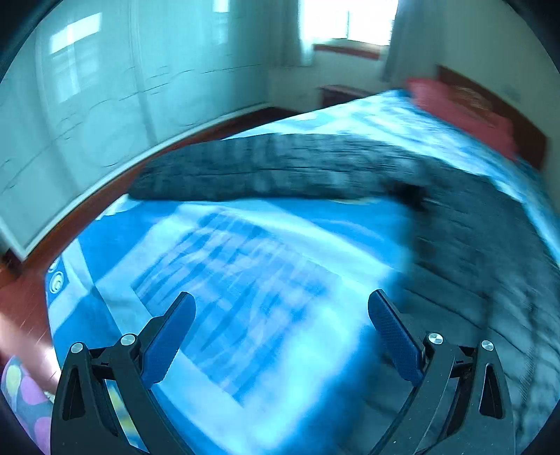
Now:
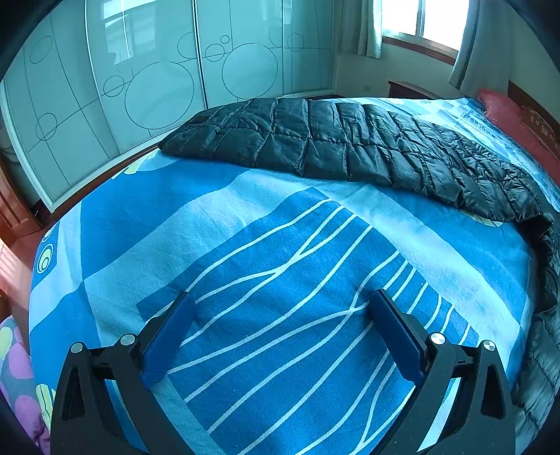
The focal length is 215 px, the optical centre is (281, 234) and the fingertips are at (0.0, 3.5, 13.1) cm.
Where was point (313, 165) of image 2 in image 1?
[222, 193]
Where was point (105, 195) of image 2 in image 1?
[97, 231]
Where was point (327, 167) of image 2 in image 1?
[232, 191]
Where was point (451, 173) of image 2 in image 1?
[320, 175]
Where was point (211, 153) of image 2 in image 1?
[161, 195]
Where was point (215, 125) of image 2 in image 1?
[162, 174]
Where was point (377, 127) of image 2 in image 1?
[270, 153]
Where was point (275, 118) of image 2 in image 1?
[201, 163]
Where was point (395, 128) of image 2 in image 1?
[286, 149]
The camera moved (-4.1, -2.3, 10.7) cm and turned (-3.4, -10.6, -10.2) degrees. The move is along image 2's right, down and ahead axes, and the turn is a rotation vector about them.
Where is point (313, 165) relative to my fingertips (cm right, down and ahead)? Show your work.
Same point in image 1: (222, 193)
Lens distortion: too large to triangulate
Depth by eye ≈ 15.5 cm
Right of the camera ≈ 2.4 cm
Down from the camera ≈ -5.2 cm
Offset = (right, down, depth) - fingertips = (2.4, -5.2, 15.5) - (0.0, 3.5, 13.1) = (2.4, -8.7, 2.4) cm
Is that point where the fingertips would close? no
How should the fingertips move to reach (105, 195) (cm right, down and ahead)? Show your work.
Same point in image 1: (97, 231)
Lens distortion: too large to triangulate
Depth by eye ≈ 14.7 cm
Right of the camera ≈ -16.3 cm
Down from the camera ≈ -3.6 cm
Offset = (right, down, depth) - fingertips = (-16.3, -3.6, 14.7) - (0.0, 3.5, 13.1) = (-16.3, -7.1, 1.6) cm
Is that point where the fingertips would close? no
